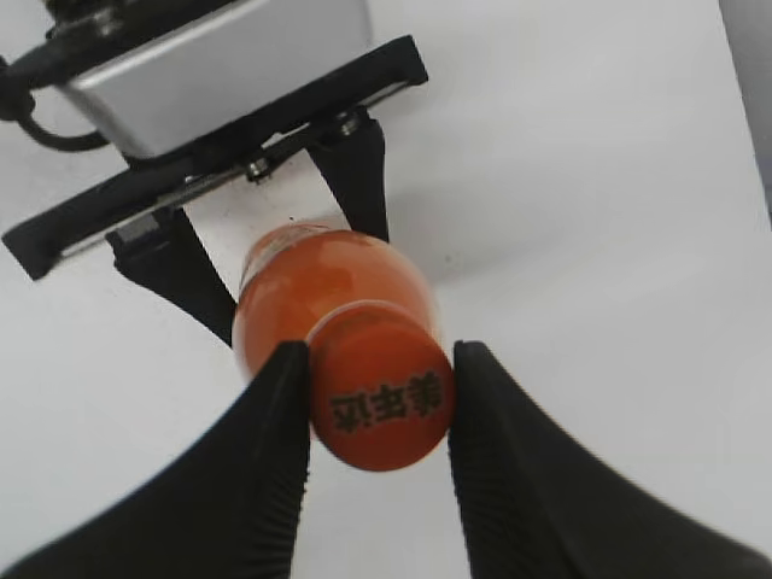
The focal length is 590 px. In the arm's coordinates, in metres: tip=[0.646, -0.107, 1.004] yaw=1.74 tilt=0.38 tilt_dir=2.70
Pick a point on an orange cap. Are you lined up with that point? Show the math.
Orange cap: pixel (380, 403)
Going straight down, the gripper lands at: (383, 391)
Error right in the image ≈ -0.002 m
Error up in the image ≈ 0.000 m
Image right, in the arm's axes = (cos(yaw), sin(yaw)) = (cos(1.74), sin(1.74)) = (-0.168, 0.986)
Image up, in the arm's axes = (-sin(yaw), cos(yaw)) = (-0.986, -0.168)
Move = error right × image right + error up × image up = -0.002 × (-0.168, 0.986) + 0.000 × (-0.986, -0.168) = (0.000, -0.002) m
New position = tip + move = (0.646, -0.107) + (0.000, -0.002) = (0.646, -0.109) m
Length of the move = √(0.000² + (-0.002)²) = 0.002 m
Lined up (within 0.02 m)? 0.002 < 0.02, so yes
